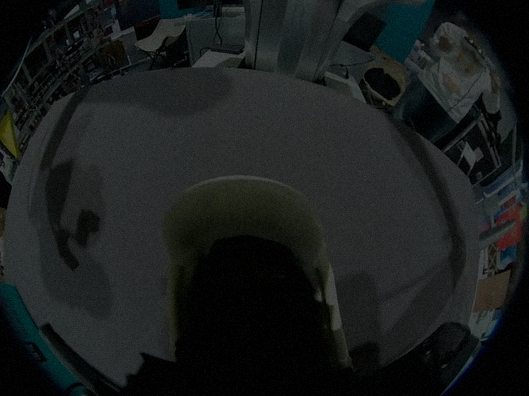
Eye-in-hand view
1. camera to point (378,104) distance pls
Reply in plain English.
Around 1205mm.
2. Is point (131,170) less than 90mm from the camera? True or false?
False.
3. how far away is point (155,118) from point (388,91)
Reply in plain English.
My estimate is 1902mm.
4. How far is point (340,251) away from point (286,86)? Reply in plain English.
It comes to 246mm.
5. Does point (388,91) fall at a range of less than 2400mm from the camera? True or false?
True.
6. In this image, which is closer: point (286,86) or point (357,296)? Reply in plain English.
Point (357,296) is closer to the camera.
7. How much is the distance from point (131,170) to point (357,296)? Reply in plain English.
Somewhere around 281mm.
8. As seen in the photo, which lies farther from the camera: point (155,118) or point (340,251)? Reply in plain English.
I think point (155,118).
